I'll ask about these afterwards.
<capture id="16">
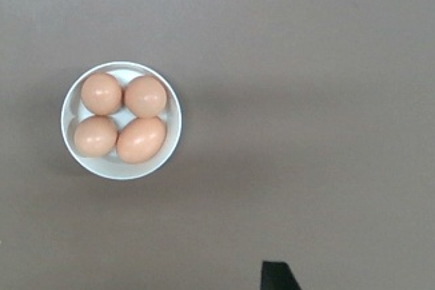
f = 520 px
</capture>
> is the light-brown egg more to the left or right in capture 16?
left
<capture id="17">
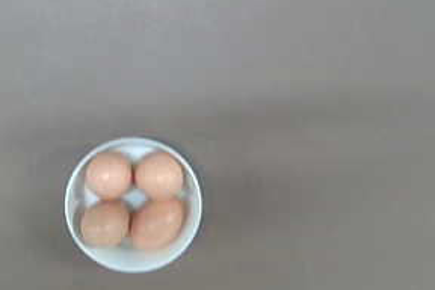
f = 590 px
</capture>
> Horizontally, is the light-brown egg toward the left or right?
left
